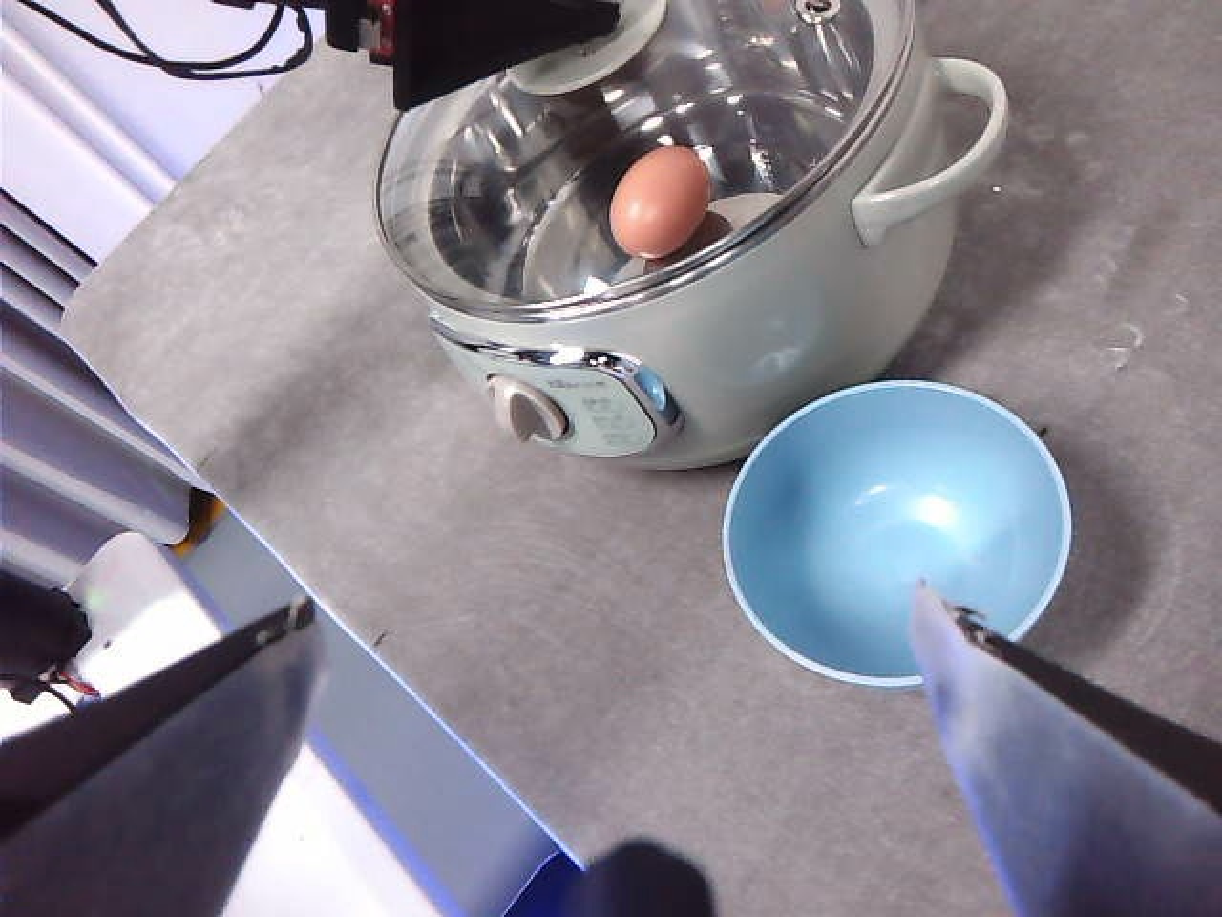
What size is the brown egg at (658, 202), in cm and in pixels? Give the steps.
True size ≈ 5.5 cm
Opposite edges: (621, 247), (698, 157)
Apparent size = √((698 − 621)² + (247 − 157)²) = 118 px
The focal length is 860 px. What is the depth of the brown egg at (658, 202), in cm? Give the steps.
Distance from the camera = focal length × true size ÷ apparent size = 860 × 5.5 ÷ 118 = 40.1 cm
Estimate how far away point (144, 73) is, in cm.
127.5
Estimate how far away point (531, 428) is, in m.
0.37
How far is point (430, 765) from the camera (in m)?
0.08
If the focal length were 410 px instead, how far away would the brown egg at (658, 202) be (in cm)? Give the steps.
Distance from the camera = focal length × true size ÷ apparent size = 410 × 5.5 ÷ 118 = 19.1 cm
